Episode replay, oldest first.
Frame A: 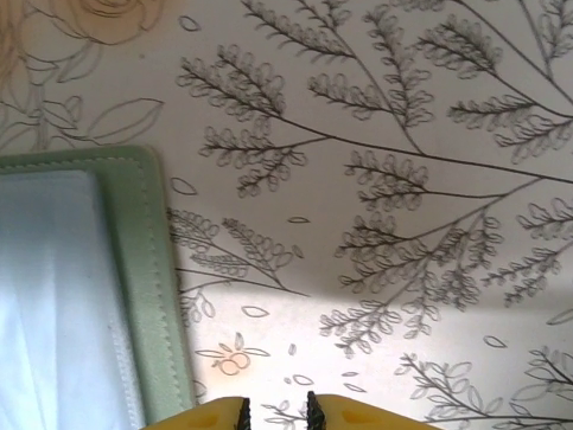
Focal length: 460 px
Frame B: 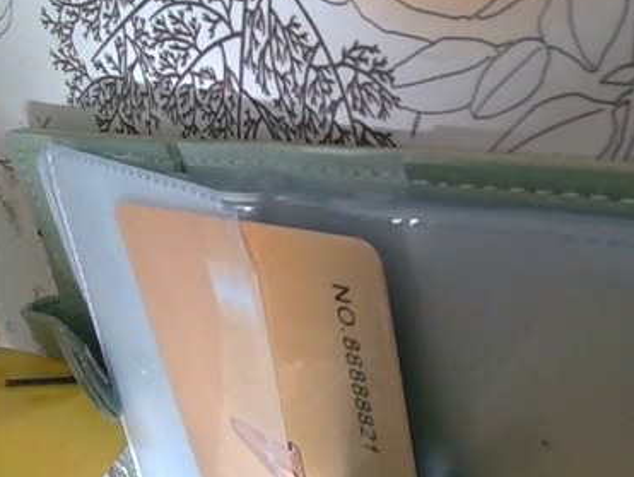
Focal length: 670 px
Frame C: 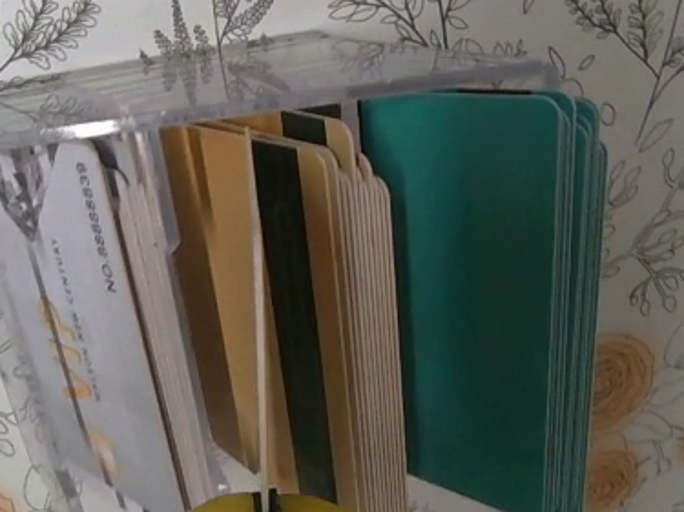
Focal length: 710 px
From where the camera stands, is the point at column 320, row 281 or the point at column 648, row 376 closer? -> point at column 320, row 281
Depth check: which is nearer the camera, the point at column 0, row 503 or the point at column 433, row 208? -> point at column 433, row 208
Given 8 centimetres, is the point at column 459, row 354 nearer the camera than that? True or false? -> False
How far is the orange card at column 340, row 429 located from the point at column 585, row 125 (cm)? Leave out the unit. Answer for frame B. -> 5.3
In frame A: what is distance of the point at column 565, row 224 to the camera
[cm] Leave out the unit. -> 10.7
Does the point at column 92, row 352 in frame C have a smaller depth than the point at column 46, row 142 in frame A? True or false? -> False
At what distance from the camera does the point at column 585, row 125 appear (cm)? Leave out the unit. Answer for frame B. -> 6.4
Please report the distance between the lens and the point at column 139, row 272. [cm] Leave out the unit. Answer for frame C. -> 12.5
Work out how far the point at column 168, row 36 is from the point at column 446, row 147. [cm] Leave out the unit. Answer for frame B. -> 5.1
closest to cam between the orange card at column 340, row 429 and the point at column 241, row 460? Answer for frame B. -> orange card at column 340, row 429
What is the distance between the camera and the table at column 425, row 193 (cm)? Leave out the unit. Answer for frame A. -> 10.9
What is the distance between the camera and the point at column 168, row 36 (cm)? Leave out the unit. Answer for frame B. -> 10.6
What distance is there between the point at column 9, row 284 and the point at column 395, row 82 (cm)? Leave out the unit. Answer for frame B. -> 15.5
